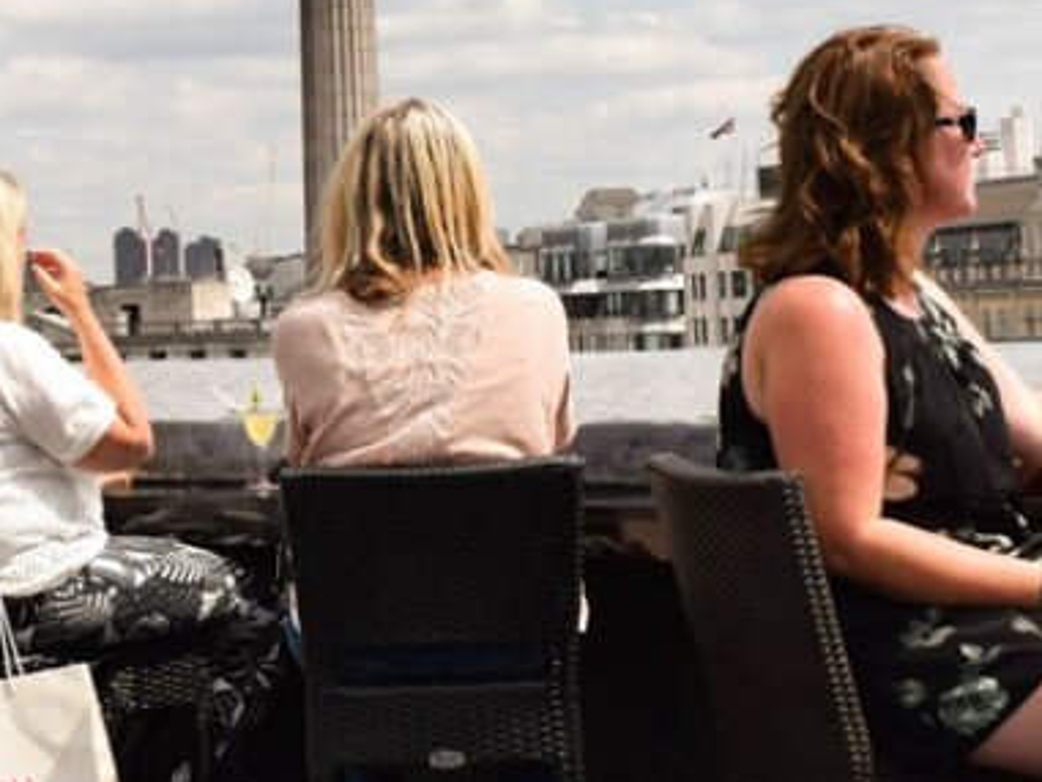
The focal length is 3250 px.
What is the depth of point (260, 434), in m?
7.09
